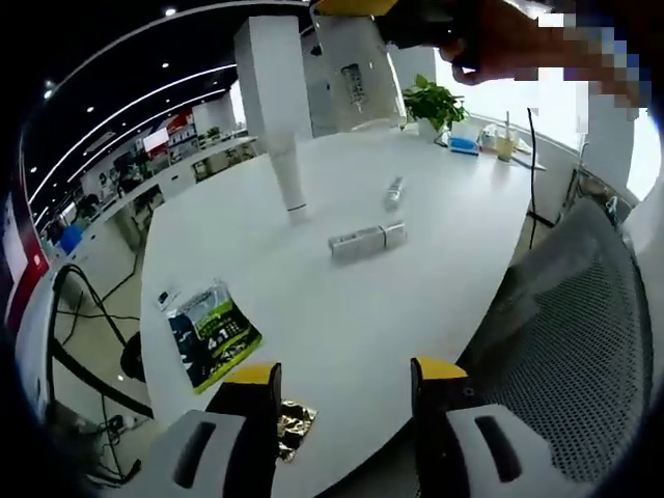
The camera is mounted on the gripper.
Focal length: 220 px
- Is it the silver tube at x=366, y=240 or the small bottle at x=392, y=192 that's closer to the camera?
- The silver tube is closer.
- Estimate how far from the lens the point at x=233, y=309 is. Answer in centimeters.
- It's 26.7 centimeters away.
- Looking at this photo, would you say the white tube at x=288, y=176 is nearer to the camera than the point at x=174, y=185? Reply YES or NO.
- YES
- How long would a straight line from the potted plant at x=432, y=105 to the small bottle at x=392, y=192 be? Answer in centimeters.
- 79.7 centimeters or so.
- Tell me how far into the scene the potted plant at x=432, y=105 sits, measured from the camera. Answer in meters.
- The potted plant at x=432, y=105 sits about 0.797 meters away.
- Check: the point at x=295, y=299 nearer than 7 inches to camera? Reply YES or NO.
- NO
